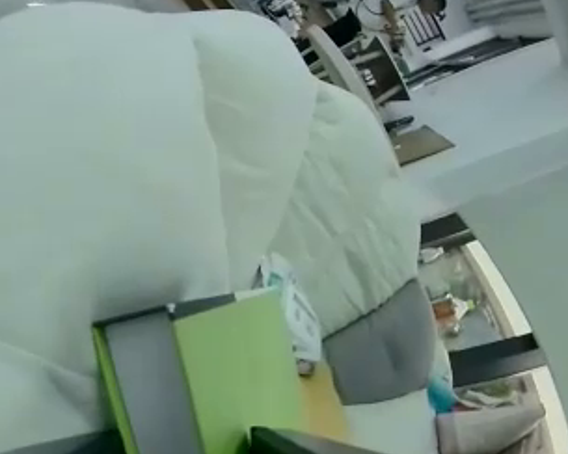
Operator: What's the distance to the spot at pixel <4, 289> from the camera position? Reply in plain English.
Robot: Depth: 2.2 inches.
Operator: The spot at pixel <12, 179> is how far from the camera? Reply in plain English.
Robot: Approximately 2.7 inches.
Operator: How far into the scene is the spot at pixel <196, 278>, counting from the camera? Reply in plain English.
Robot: That's 6.0 inches.
